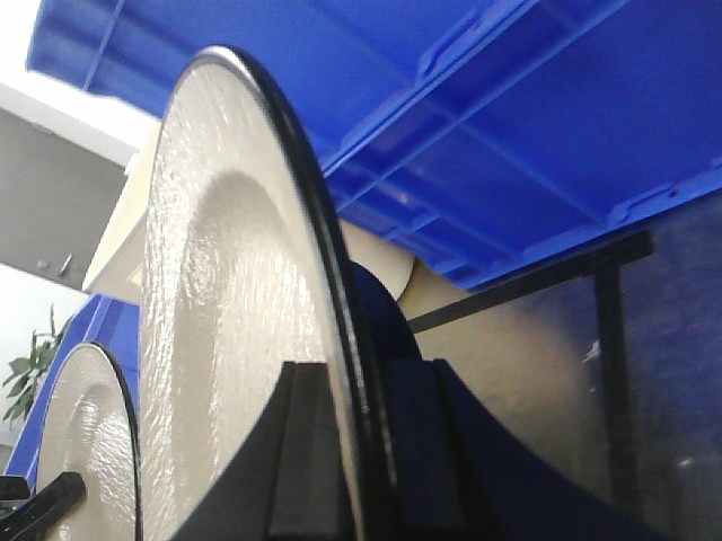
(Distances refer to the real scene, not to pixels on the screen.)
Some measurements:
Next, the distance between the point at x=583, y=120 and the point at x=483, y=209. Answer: Approx. 85 mm
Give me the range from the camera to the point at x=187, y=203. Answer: Approx. 214 mm
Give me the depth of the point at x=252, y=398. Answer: Approx. 193 mm
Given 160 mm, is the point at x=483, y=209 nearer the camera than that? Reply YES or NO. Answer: NO
